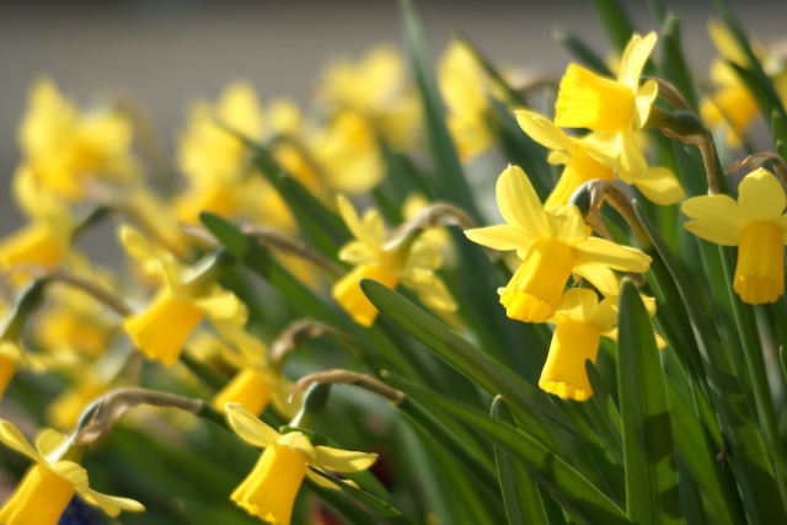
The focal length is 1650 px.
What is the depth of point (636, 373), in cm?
52.5
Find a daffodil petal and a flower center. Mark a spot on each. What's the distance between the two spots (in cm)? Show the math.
Daffodil petal: at (611, 255), depth ≈ 51.8 cm
Flower center: at (539, 282), depth ≈ 52.4 cm
Offset in the image plane ≈ 2.4 cm
Depth offset = 52.4 − 51.8 = 0.6 cm
Total distance = √(offset in the image plane² + depth offset²) = √(2.4² + 0.6²) = 2.5 cm
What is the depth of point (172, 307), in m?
0.677
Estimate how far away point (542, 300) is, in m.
0.528
